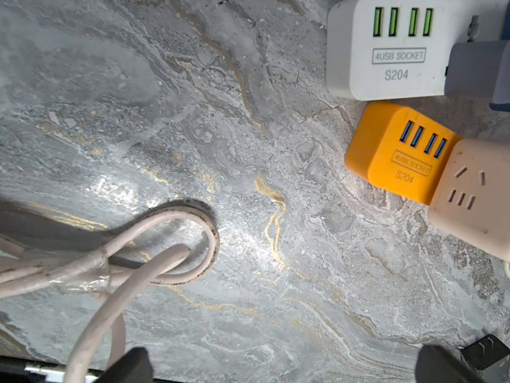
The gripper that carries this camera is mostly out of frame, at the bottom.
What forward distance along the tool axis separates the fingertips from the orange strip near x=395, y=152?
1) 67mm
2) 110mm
2)
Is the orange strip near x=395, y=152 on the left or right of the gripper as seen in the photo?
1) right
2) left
1)
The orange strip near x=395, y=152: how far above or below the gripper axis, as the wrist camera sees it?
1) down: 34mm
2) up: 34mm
2)
